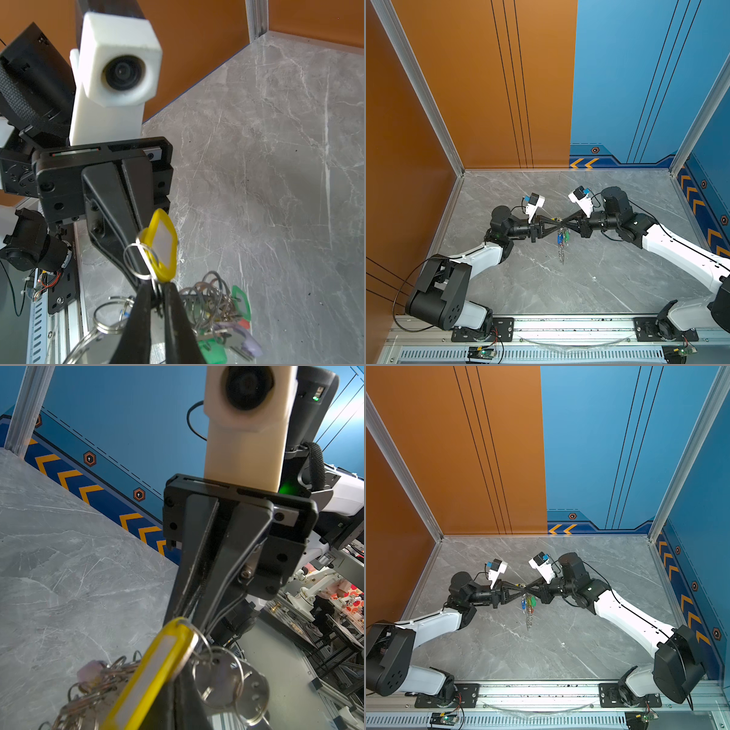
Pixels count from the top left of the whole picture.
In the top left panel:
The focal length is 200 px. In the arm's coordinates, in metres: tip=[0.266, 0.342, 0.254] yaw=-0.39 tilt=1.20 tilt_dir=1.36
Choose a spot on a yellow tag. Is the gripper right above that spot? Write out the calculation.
Yellow tag: pixel (161, 243)
Spot straight below the gripper: (235, 334)
Gap right in the picture ≈ 0.003 m
Gap up in the picture ≈ 0.023 m
Picture right, in the arm's axes = (cos(yaw), sin(yaw)) = (cos(-0.39), sin(-0.39)) = (0.925, -0.380)
Picture up, in the arm's axes = (-sin(yaw), cos(yaw)) = (0.380, 0.925)
Move = gap right × picture right + gap up × picture up = 0.003 × (0.925, -0.380) + 0.023 × (0.380, 0.925) = (0.012, 0.020) m
Goal = tip + move = (0.266, 0.342) + (0.012, 0.020) = (0.278, 0.362) m
Length of the move = √(0.012² + 0.020²) = 0.023 m
Lined up (within 0.02 m)? 0.023 ≥ 0.02, so no
